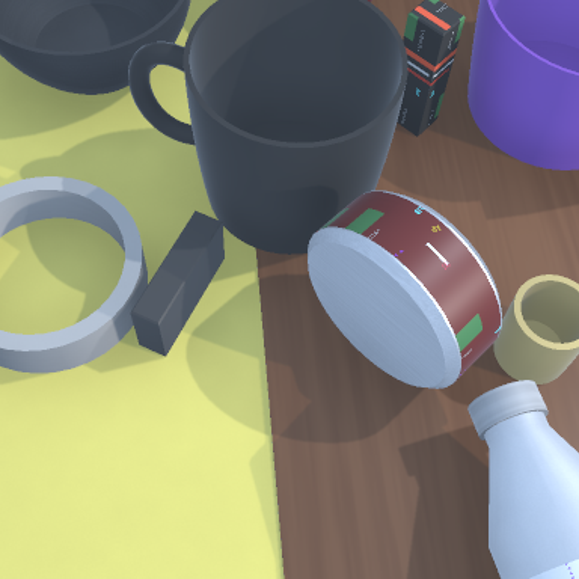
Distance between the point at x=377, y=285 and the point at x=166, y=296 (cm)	9.4 cm
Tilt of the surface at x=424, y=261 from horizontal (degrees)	12 degrees
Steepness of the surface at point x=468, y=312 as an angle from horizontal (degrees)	48 degrees
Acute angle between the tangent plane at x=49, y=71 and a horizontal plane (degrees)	76 degrees
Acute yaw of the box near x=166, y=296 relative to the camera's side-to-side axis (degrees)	65 degrees
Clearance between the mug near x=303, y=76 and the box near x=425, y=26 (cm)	2.3 cm
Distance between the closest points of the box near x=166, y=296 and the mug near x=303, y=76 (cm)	0.9 cm
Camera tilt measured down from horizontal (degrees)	61 degrees
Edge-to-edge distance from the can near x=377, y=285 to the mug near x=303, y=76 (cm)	0.6 cm
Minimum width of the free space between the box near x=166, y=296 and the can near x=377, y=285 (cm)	4.4 cm
